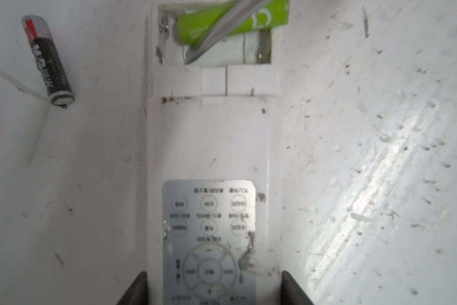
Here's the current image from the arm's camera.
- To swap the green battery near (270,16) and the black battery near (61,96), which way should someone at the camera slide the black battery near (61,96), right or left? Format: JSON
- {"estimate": "right"}
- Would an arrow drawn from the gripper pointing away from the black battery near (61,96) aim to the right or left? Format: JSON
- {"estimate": "right"}
